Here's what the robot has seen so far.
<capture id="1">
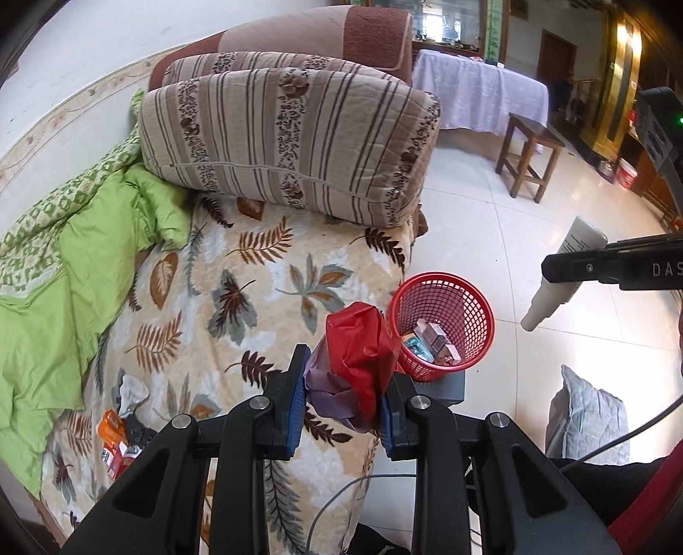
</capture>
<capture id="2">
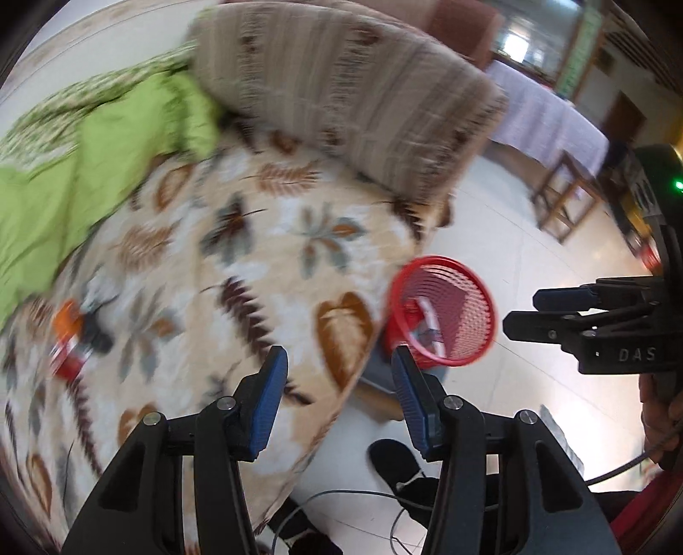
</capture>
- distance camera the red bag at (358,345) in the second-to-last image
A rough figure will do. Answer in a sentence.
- The distance between the lens and the red bag at (358,345) in the second-to-last image is 8 cm.
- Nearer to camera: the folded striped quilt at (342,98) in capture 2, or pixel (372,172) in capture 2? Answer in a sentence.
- Between the folded striped quilt at (342,98) in capture 2 and pixel (372,172) in capture 2, the one closer to the camera is the folded striped quilt at (342,98) in capture 2.
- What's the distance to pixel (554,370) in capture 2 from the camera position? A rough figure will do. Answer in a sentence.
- Pixel (554,370) in capture 2 has a depth from the camera of 83 cm.
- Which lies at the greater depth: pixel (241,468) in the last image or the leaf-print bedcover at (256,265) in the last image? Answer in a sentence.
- Of pixel (241,468) in the last image and the leaf-print bedcover at (256,265) in the last image, the more distant from the viewpoint is the leaf-print bedcover at (256,265) in the last image.
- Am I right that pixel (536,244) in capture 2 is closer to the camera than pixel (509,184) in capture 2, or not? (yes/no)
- Yes.
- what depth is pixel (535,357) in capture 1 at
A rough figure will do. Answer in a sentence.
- Pixel (535,357) in capture 1 sits 78 cm from the camera.
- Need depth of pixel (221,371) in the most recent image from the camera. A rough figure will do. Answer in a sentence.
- The distance from the camera to pixel (221,371) in the most recent image comes out to 33 cm.
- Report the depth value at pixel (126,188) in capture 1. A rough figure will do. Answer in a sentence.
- The depth of pixel (126,188) in capture 1 is 54 cm.
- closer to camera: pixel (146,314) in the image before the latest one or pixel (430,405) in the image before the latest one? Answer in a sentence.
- Between pixel (146,314) in the image before the latest one and pixel (430,405) in the image before the latest one, the one closer to the camera is pixel (430,405) in the image before the latest one.
